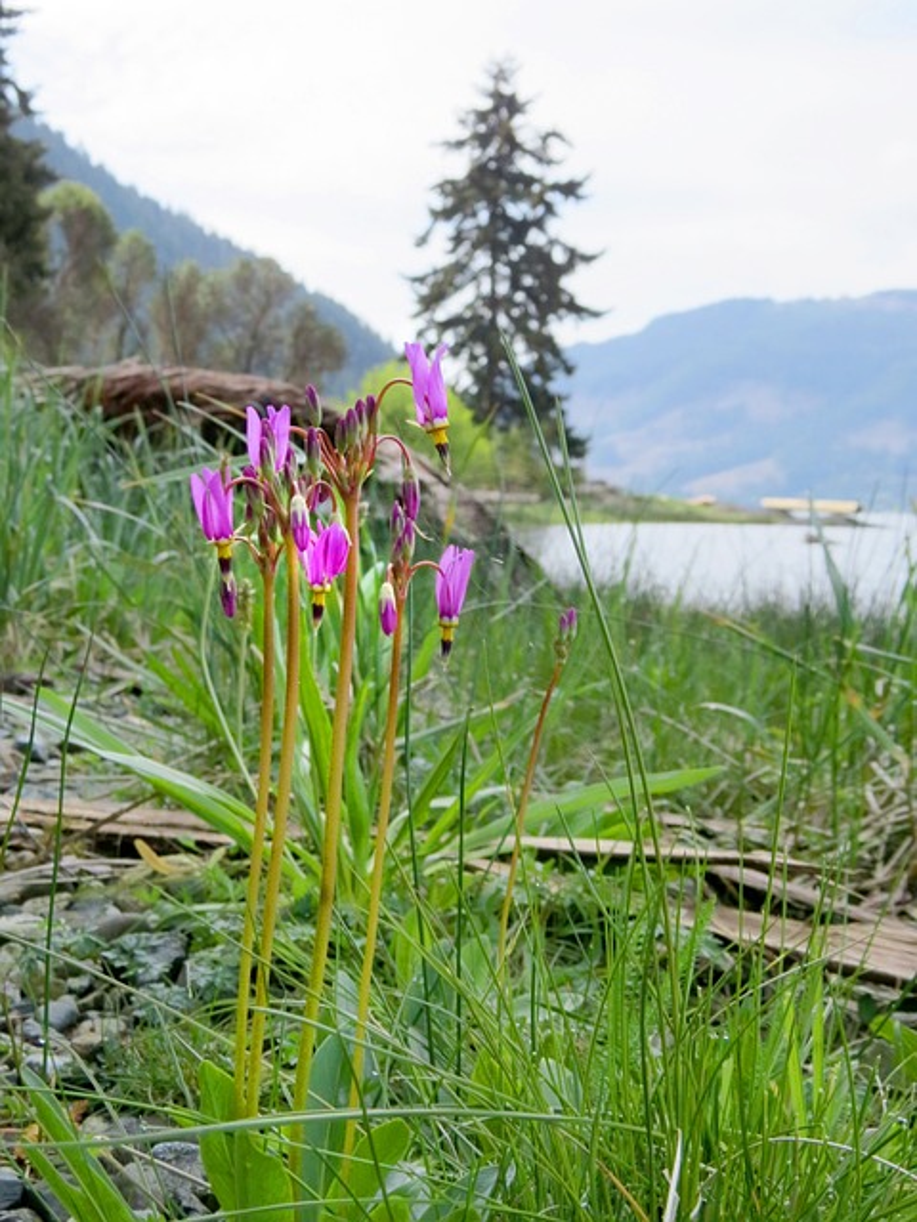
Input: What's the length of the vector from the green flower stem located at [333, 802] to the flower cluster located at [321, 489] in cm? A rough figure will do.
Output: Straight line: 13 centimeters.
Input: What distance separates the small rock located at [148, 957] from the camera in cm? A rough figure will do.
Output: Roughly 101 centimeters.
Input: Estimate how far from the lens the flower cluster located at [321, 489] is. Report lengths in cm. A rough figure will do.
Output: 77 centimeters or so.
